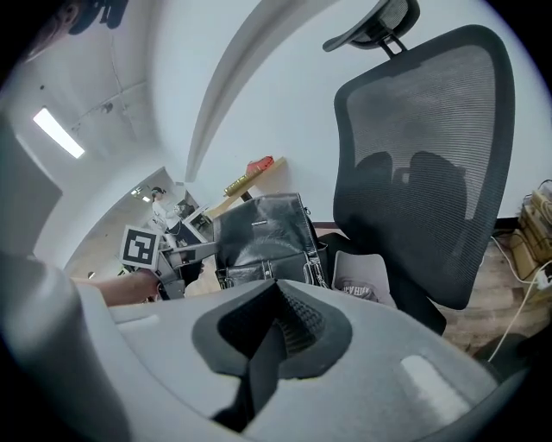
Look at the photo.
How far from the camera would you say the black strap @ (314,269) is?
The z-distance from the camera to the black strap @ (314,269) is 9.7 inches.
How far does the camera sit from point (185,182)?
Point (185,182) lies at roughly 104.9 inches from the camera.
Need depth of point (231,152) from the camera.
From the viewpoint of this photo, point (231,152) is 46.4 inches away.
Please tell me the depth of point (339,265) as seen from the camera.
From the viewpoint of this photo, point (339,265) is 12.0 inches away.
How far away from the viewer does point (273,221) sit?
From the lens, point (273,221) is about 11.8 inches away.
camera to point (384,125) distance pls
The distance from the camera to point (384,125) is 9.2 inches.
In this image, which is closer: point (376,188) or point (232,181)?
Of point (232,181) and point (376,188), the one nearer the lens is point (376,188).
